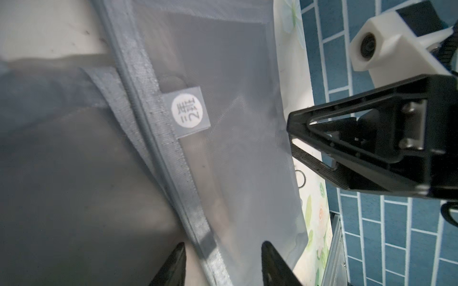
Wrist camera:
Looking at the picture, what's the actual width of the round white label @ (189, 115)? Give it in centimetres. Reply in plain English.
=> roughly 2.0cm
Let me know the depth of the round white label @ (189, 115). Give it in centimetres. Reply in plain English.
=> Depth: 10.0cm.
